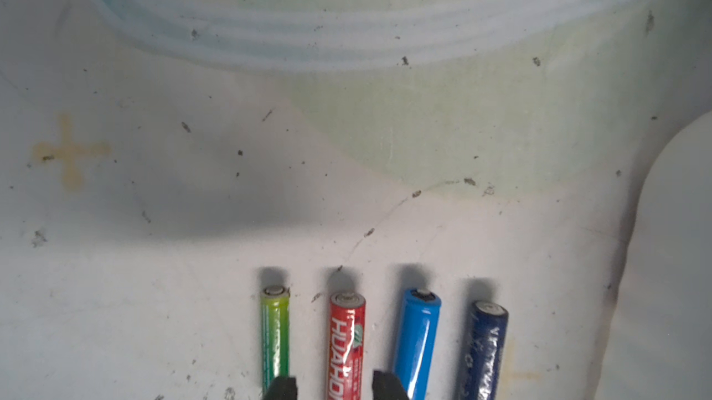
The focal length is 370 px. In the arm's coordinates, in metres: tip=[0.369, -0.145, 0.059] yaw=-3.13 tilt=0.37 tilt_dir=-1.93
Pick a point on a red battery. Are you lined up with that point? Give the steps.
Red battery: at (344, 348)
Spot straight below the gripper: (318, 290)
Error right in the picture ≈ 0.008 m
Error up in the picture ≈ -0.015 m
Picture right, in the arm's axes = (cos(yaw), sin(yaw)) = (cos(-3.13), sin(-3.13)) = (-1.000, -0.012)
Picture up, in the arm's axes = (-sin(yaw), cos(yaw)) = (0.012, -1.000)
Move = error right × picture right + error up × picture up = 0.008 × (-1.000, -0.012) + (-0.015) × (0.012, -1.000) = (-0.008, 0.015) m
New position = tip + move = (0.369, -0.145) + (-0.008, 0.015) = (0.361, -0.130) m
Distance to move = √((-0.008)² + 0.015²) = 0.017 m
Lined up (within 0.02 m)? 0.017 < 0.02, so yes
